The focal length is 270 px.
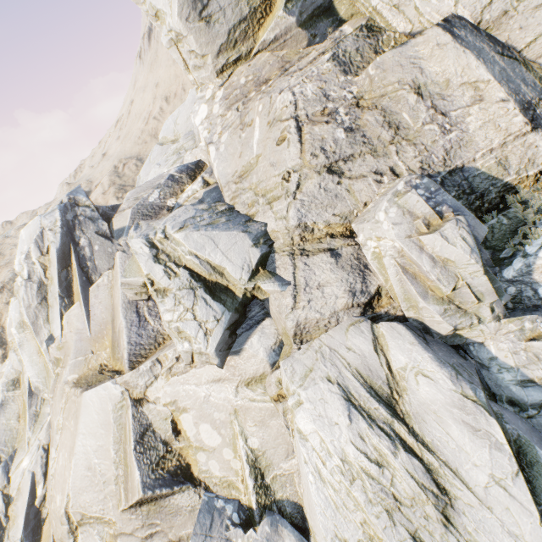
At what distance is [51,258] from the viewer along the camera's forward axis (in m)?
12.5

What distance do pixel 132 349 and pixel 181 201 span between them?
6263 mm

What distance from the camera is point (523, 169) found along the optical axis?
722 cm

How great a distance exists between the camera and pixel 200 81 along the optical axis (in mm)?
12992

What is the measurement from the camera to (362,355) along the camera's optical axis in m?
7.25

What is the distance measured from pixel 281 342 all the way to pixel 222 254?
340 cm

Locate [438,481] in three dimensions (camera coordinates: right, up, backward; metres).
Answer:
(3.44, -4.33, -5.57)

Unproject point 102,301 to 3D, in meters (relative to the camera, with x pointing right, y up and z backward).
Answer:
(-7.16, -1.27, -11.49)

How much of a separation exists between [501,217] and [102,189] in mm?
31764

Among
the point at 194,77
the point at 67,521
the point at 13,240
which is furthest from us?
the point at 13,240

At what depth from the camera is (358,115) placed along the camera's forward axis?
29.1ft

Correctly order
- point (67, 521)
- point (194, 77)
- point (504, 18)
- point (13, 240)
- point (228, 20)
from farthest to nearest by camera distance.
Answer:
point (13, 240) > point (194, 77) > point (228, 20) > point (67, 521) > point (504, 18)

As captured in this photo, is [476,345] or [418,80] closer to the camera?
[476,345]

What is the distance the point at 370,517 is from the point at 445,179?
8.67 meters

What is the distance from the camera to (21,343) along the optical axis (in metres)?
13.7

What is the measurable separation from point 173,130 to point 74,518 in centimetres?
2198

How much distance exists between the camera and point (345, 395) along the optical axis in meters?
6.80

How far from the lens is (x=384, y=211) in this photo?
6719 millimetres

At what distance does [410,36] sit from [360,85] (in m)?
2.33

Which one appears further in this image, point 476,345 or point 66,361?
point 66,361

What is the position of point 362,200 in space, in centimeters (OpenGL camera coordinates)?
(278, 216, -829)

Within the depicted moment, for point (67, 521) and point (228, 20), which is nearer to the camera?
point (67, 521)

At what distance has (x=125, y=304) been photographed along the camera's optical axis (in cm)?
1080
